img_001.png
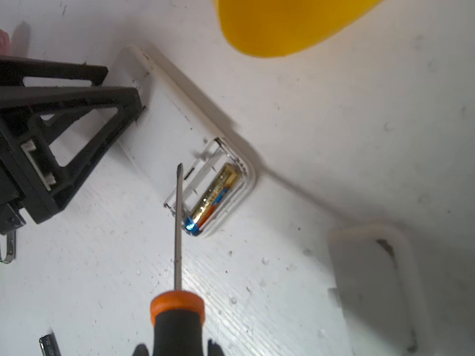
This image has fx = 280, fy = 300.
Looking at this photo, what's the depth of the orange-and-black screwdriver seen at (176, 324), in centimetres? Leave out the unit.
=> 8.0
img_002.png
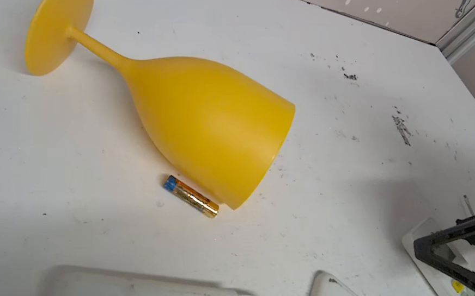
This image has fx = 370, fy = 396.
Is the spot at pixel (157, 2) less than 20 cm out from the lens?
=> no
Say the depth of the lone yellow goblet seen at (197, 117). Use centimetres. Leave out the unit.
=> 22.3
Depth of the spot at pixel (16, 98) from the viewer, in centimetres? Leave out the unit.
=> 24.5
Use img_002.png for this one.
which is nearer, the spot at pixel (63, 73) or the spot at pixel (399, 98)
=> spot at pixel (63, 73)
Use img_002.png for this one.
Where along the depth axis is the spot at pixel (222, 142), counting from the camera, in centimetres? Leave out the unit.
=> 22.0
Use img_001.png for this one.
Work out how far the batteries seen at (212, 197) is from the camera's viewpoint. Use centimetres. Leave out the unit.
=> 15.5
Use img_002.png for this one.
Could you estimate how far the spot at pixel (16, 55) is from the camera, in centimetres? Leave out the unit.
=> 26.4
